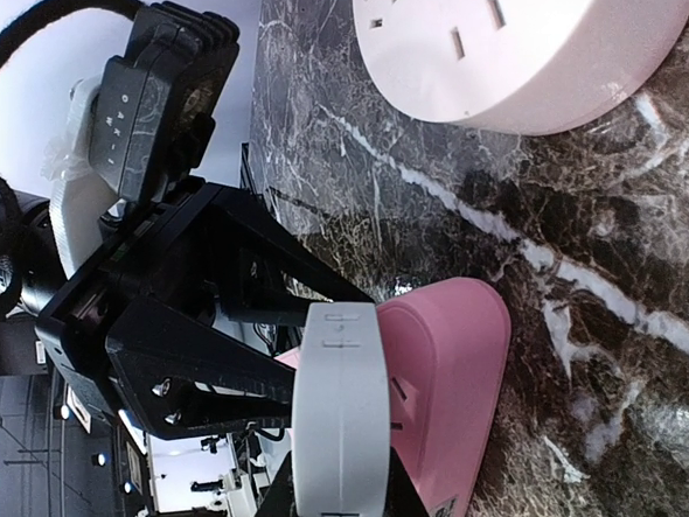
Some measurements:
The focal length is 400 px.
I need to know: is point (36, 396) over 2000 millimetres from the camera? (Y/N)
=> Y
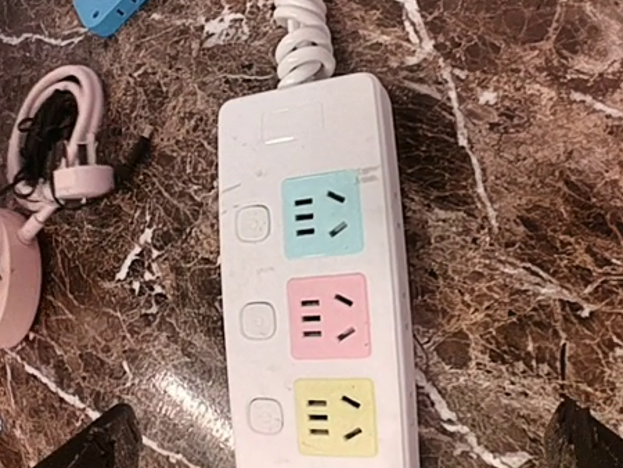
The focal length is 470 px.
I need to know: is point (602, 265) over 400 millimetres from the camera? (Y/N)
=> N
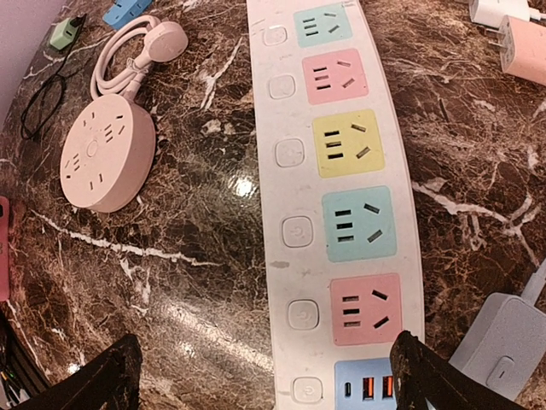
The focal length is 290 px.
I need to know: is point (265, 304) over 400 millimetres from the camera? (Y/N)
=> N
